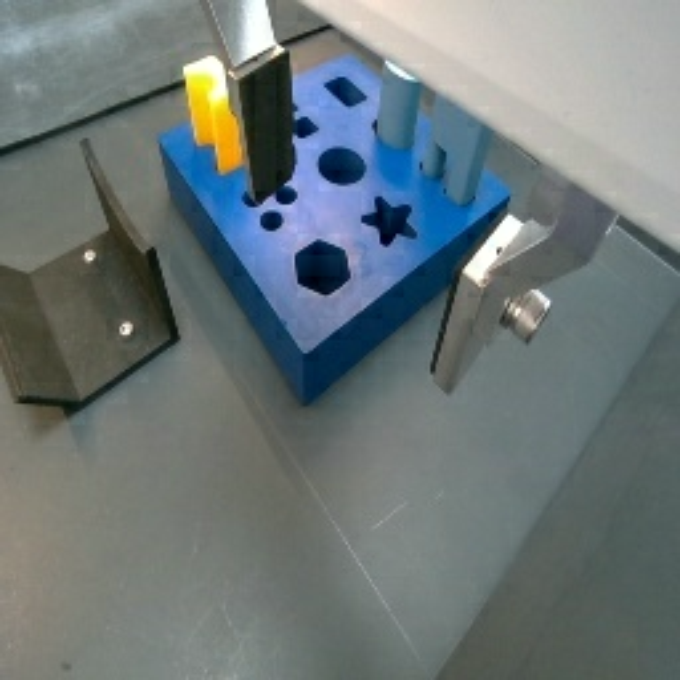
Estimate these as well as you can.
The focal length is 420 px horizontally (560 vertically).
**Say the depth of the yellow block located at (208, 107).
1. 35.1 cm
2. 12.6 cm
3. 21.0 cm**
1.

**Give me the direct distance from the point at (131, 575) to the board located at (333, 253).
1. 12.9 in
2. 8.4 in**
2.

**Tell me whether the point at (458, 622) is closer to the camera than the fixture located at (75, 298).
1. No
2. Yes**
2.

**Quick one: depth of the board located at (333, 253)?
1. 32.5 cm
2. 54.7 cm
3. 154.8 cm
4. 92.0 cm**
1.

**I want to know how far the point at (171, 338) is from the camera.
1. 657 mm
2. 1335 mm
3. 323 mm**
3.

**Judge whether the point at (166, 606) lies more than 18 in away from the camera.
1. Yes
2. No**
2.

